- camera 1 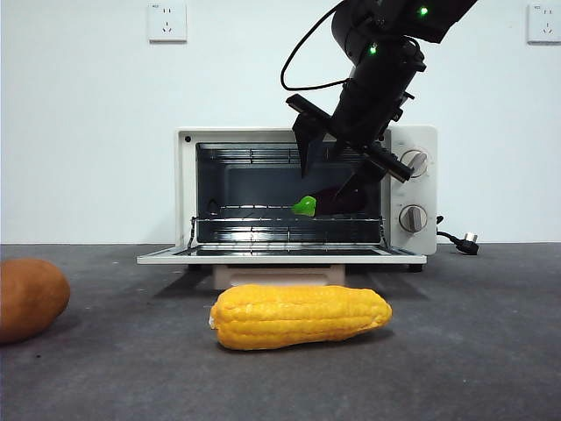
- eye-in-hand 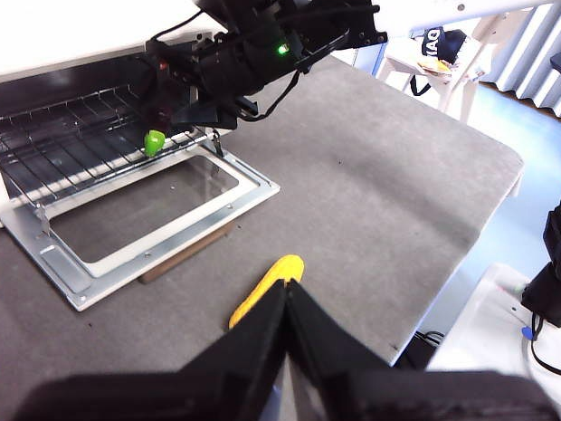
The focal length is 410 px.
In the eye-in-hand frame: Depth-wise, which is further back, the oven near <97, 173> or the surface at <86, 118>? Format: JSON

{"answer": "surface at <86, 118>"}

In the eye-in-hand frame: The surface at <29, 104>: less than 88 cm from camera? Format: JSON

{"answer": true}

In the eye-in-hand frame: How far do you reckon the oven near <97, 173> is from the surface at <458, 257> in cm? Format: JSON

{"answer_cm": 51}

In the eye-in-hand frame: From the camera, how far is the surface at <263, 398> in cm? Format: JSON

{"answer_cm": 9}

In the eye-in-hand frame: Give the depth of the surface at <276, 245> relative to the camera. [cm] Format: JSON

{"answer_cm": 55}

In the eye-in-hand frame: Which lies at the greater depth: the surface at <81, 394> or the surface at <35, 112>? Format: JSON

{"answer": "surface at <35, 112>"}

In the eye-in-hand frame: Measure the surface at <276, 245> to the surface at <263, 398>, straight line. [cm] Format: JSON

{"answer_cm": 46}

